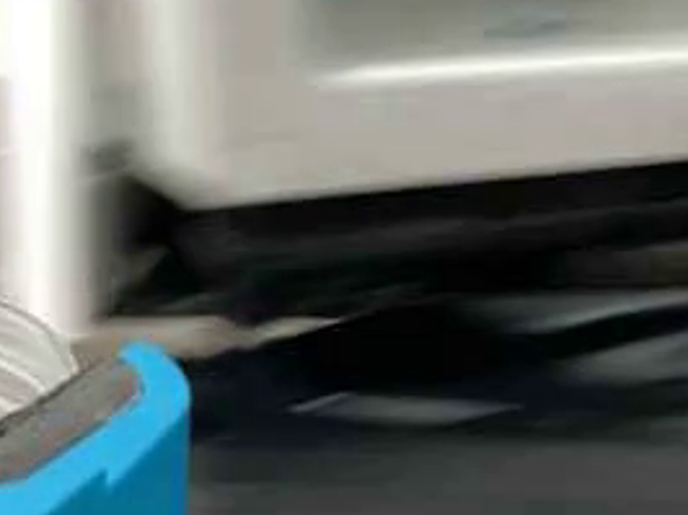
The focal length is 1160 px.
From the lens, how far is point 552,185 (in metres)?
0.37

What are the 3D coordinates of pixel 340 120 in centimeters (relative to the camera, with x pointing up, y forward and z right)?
(3.8, 32.6, -0.1)

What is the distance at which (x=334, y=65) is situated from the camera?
323 mm

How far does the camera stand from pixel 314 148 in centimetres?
32.7

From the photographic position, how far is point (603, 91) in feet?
1.17

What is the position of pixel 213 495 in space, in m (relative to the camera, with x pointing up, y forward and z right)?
(-0.057, 0.277, -0.031)

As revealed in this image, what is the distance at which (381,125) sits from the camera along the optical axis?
33.2 cm

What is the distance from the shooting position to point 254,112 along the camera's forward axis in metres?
0.32

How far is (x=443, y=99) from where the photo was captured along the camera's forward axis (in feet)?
1.11

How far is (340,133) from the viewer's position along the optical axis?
32.8cm

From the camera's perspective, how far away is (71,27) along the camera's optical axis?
33.4 cm

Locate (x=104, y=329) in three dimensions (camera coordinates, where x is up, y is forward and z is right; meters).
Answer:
(-0.023, 0.373, -0.077)
